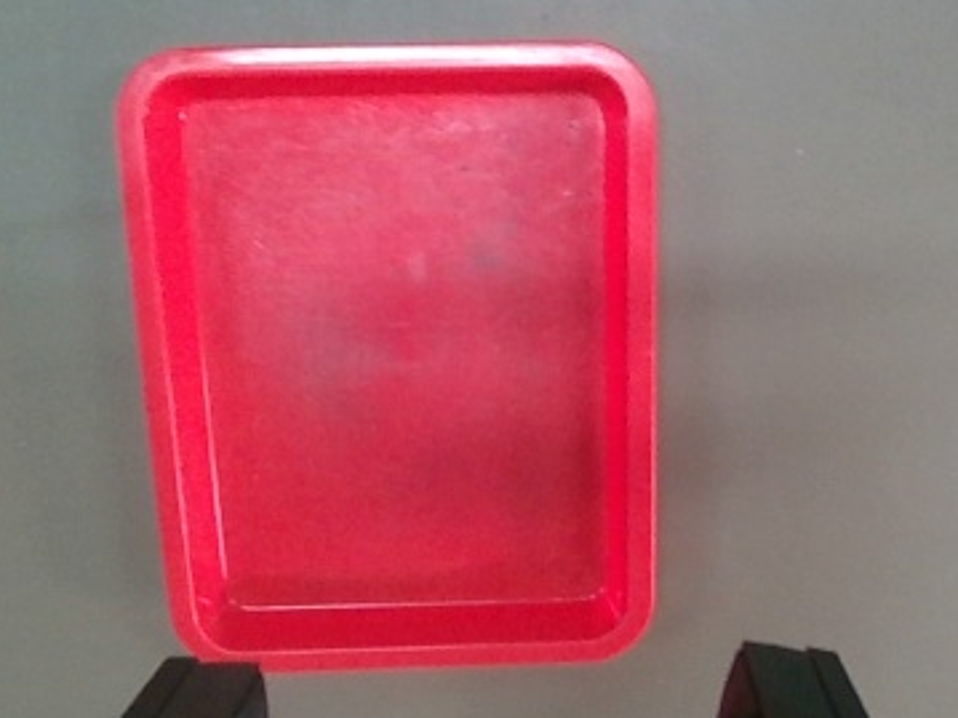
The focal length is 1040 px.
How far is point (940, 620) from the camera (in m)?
0.61
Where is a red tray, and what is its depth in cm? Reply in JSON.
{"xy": [388, 356], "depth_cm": 55.9}
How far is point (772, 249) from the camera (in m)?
0.56
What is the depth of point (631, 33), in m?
0.53
